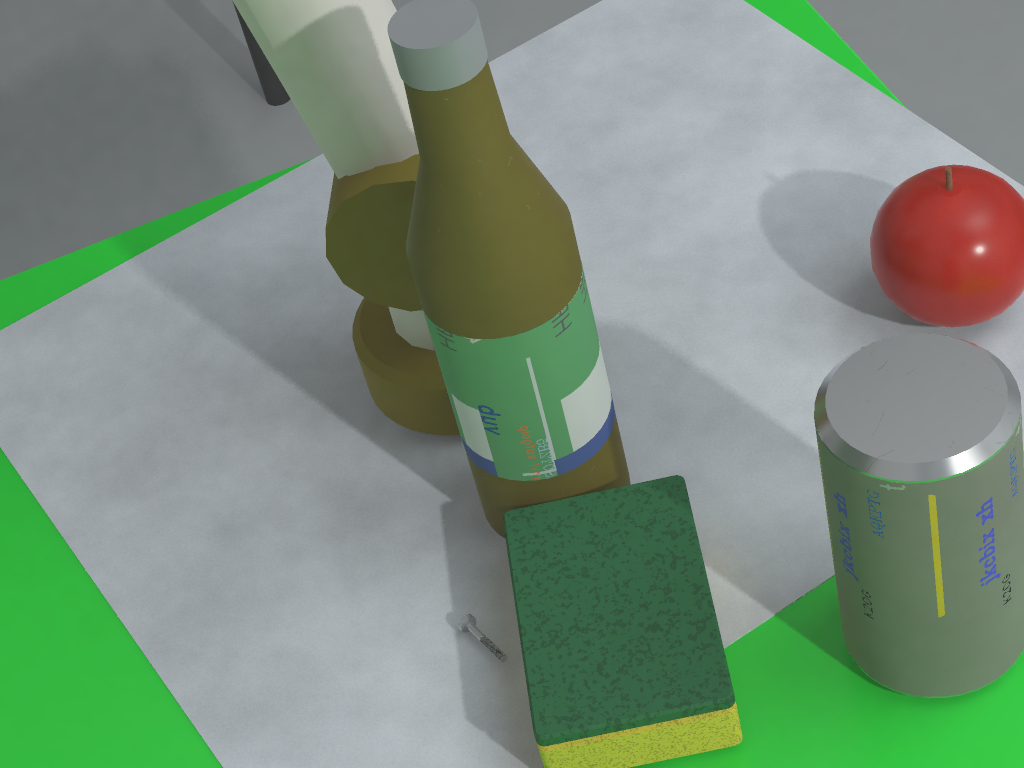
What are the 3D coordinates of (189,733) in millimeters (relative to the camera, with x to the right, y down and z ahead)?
(-121, 131, 815)

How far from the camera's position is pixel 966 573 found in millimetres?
712

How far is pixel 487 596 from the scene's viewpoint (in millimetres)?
834

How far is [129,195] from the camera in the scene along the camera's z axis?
7.201 feet

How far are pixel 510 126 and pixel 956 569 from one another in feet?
1.324

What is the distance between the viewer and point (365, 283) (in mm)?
845

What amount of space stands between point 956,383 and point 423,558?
24.6 centimetres

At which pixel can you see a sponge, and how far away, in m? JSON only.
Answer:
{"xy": [619, 628], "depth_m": 0.774}

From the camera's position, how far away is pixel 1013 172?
6.454 ft

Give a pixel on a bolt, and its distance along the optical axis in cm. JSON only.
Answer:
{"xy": [470, 626], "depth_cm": 81.9}

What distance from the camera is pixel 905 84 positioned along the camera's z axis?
6.839 ft

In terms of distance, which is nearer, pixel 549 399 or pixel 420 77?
pixel 420 77

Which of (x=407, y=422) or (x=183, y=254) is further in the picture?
(x=183, y=254)

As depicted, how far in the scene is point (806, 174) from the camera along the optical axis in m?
0.972

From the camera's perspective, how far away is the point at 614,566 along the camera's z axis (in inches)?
31.27

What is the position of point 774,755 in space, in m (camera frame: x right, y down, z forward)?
(0.092, 0.130, 0.759)

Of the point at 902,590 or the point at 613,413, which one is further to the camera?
the point at 613,413

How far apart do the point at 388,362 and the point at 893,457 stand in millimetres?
267

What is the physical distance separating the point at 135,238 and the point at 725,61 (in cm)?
29.5
